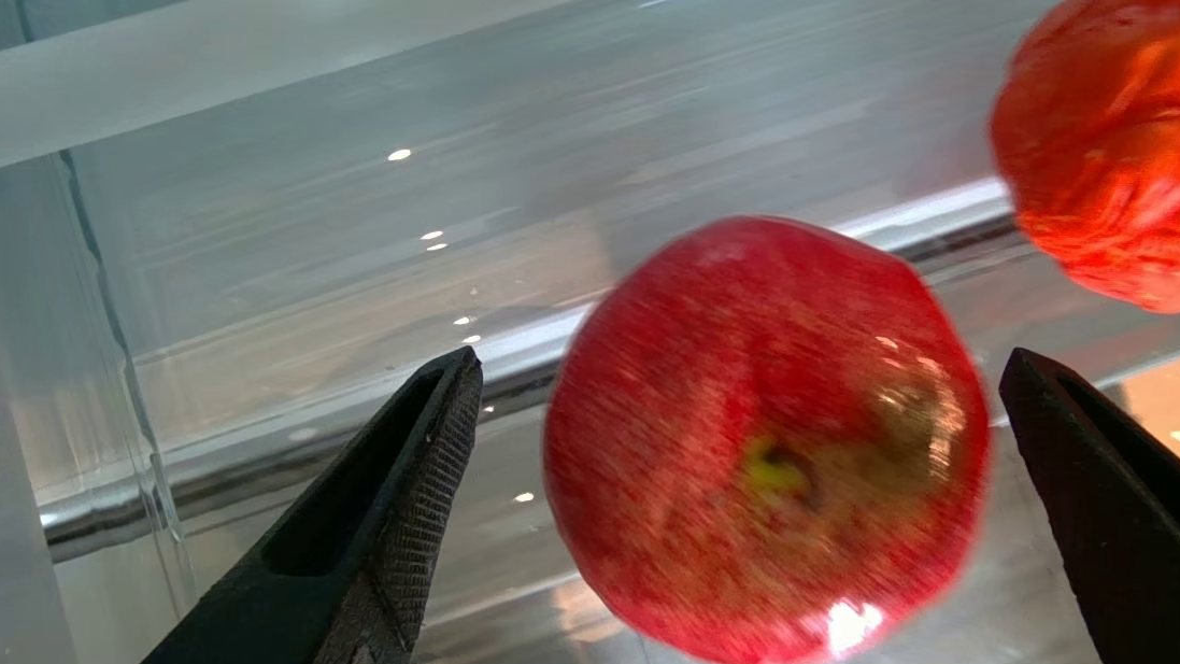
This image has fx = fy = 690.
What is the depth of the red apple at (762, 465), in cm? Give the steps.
Actual span ≈ 6.7 cm
Endpoints: (714, 660), (822, 228)
Apparent span = sqrt((822 - 714)^2 + (660 - 228)^2) = 445 px
Depth = focal length * actual span / apparent span = 690 * 6.7 / 445 = 10.4 cm
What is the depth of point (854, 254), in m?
0.10
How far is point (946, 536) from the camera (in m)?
0.10
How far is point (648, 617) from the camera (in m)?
0.10
